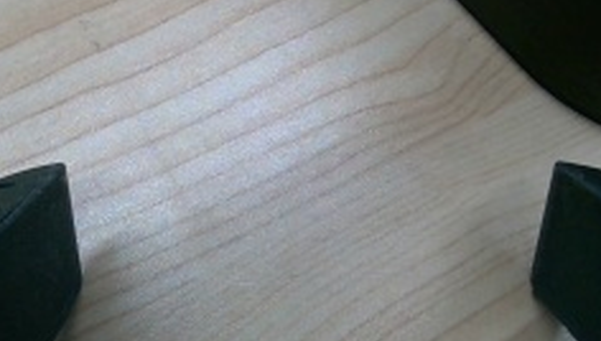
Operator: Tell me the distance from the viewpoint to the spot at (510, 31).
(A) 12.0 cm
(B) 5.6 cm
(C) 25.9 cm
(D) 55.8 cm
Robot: A
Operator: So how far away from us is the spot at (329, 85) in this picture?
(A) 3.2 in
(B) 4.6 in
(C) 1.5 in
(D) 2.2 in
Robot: B
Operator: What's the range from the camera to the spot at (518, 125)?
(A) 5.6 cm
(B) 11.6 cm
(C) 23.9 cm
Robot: B
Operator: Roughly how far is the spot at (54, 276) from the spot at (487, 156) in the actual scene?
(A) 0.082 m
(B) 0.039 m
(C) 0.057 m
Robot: A
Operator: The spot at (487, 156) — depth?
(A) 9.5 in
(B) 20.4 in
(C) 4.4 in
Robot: C
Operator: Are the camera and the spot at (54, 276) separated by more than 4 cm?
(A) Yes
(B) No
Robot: A
